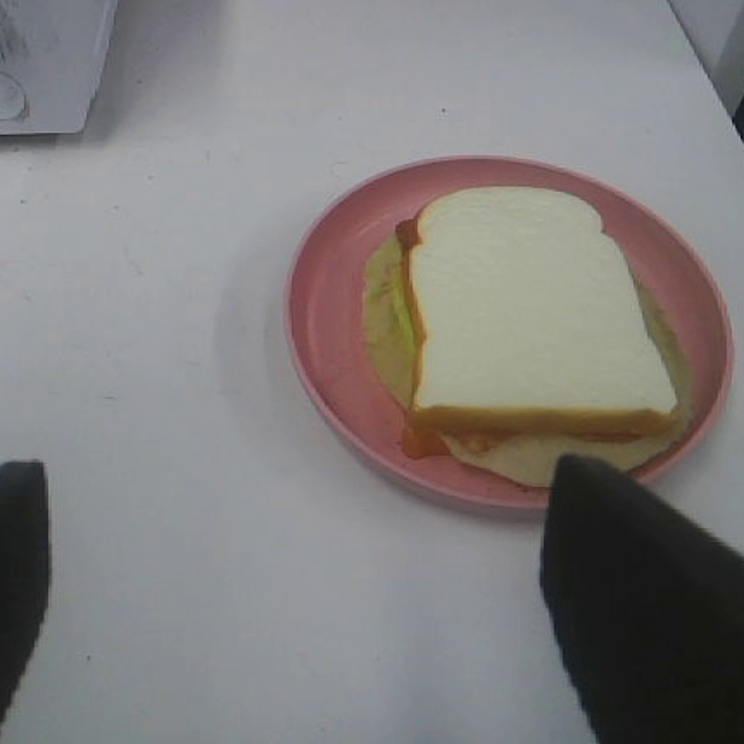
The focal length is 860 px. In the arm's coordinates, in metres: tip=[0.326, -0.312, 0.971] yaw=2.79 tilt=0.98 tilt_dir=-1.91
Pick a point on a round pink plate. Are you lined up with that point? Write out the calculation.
Round pink plate: at (332, 285)
Spot straight below the gripper: below the image
Offset right in the image ≈ 0.022 m
Offset up in the image ≈ 0.210 m
Image right, in the arm's axes = (cos(yaw), sin(yaw)) = (cos(2.79), sin(2.79)) = (-0.939, 0.344)
Image up, in the arm's axes = (-sin(yaw), cos(yaw)) = (-0.344, -0.939)
Move = offset right * image right + offset up * image up = 0.022 * (-0.939, 0.344) + 0.210 * (-0.344, -0.939) = (-0.093, -0.190) m
Target = tip + move = (0.326, -0.312) + (-0.093, -0.190) = (0.233, -0.502) m
Distance to move = sqrt((-0.093)^2 + (-0.190)^2) = 0.212 m
Lined up (within 0.02 m)? 0.212 >= 0.02, so no
